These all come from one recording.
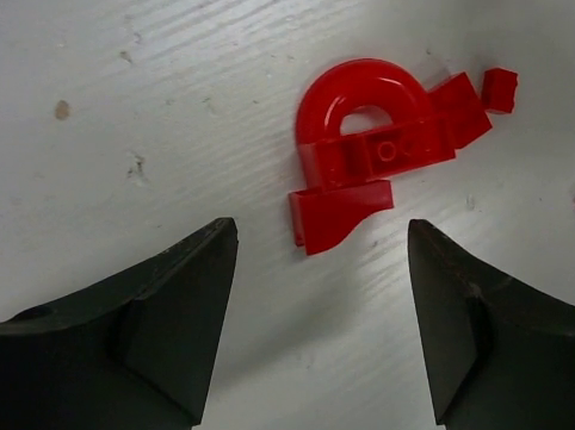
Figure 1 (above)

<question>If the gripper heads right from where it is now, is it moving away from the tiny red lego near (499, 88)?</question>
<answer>No</answer>
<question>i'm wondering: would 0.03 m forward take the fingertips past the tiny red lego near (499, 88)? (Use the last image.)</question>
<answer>No</answer>
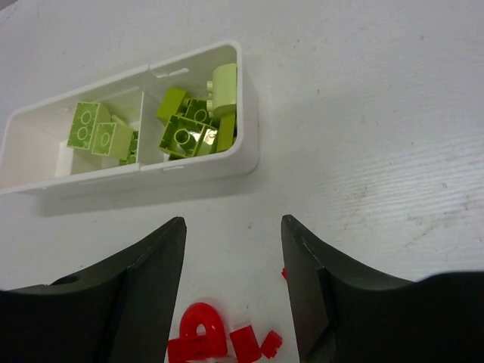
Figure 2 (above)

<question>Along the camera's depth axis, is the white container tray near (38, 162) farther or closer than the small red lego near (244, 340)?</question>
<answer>farther</answer>
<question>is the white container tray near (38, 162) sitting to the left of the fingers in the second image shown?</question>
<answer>Yes</answer>
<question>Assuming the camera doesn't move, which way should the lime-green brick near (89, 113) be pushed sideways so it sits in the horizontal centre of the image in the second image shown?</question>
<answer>right</answer>
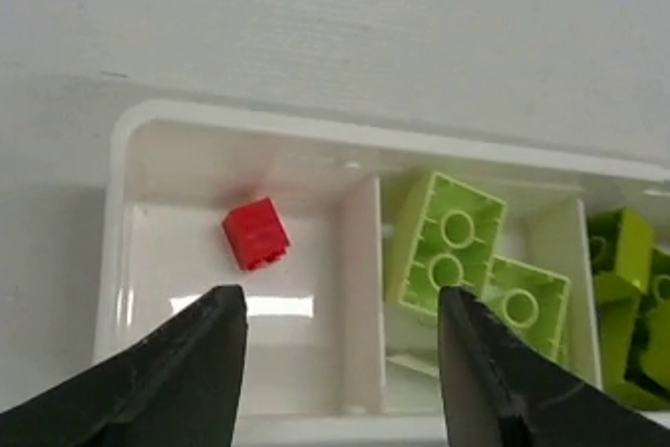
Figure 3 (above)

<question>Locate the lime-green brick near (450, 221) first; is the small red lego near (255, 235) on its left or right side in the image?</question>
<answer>left</answer>
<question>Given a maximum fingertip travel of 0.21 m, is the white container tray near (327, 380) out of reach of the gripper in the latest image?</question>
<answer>No</answer>
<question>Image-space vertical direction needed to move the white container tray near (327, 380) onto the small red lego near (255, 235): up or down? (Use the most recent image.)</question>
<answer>up</answer>
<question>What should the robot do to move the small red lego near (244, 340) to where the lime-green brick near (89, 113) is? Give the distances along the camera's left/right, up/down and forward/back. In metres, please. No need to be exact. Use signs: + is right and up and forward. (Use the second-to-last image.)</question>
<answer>-0.15, 0.19, 0.07</answer>
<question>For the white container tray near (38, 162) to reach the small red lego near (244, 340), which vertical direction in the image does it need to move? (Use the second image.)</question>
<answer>down</answer>
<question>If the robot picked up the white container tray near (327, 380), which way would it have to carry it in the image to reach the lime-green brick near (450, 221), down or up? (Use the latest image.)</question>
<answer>up</answer>
